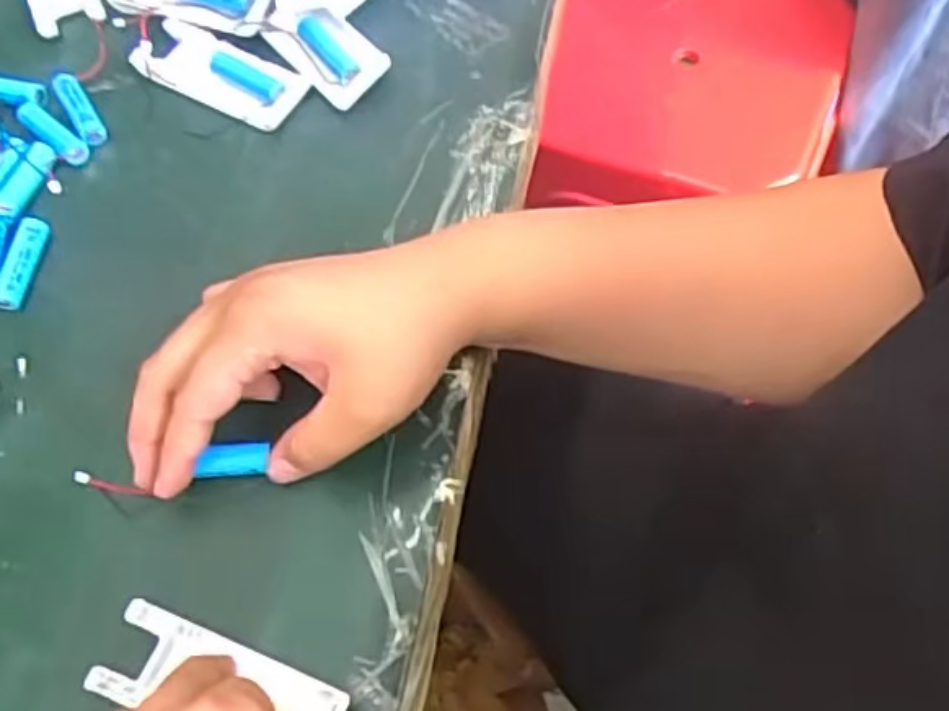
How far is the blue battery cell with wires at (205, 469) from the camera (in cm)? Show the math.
Edges: (73, 481), (271, 452)
Physical span ~ 9.1 cm
Apparent span = sqrt((271 - 73)**2 + (481 - 452)**2) = 200 px
Focal length ~ 910 px
Depth = focal length * physical span / apparent span = 910 * 9.1 / 200 = 41.4 cm
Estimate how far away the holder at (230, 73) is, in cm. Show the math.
Edges: (142, 39), (294, 111)
Physical span ~ 9.5 cm
Apparent span = sqrt((294 - 142)**2 + (111 - 39)**2) = 168 px
Depth = focal length * physical span / apparent span = 910 * 9.5 / 168 = 51.5 cm
